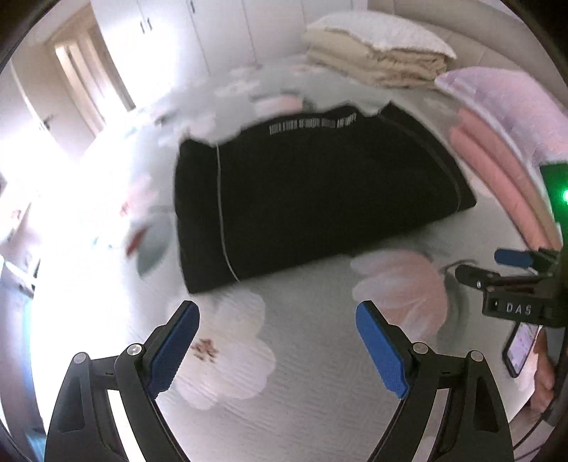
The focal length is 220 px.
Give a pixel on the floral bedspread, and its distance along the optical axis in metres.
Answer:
(312, 355), 0.261 metres

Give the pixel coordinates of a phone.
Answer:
(520, 348)

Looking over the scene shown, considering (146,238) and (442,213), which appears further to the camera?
(146,238)

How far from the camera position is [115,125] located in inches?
35.10

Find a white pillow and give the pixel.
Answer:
(390, 33)

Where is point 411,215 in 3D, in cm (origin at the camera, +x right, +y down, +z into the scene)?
(20.2, -4.0, 29.2)

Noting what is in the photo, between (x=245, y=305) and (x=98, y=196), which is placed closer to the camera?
(x=245, y=305)

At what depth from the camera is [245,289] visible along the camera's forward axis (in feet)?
1.055

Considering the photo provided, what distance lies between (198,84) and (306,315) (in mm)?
1242

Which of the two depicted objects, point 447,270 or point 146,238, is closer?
point 447,270

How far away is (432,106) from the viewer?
542 mm

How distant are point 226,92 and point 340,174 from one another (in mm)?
743

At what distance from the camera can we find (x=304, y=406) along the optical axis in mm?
226

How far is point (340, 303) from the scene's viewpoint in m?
0.292

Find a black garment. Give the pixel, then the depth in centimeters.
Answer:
(312, 199), 30.1 centimeters

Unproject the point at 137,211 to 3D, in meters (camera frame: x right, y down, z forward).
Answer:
(-0.342, -0.072, 0.440)

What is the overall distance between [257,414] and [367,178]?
0.374 m

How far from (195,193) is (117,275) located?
25.4 centimetres

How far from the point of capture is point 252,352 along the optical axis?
0.894 feet

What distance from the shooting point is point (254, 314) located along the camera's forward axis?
30.0 centimetres

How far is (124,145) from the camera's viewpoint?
671 mm
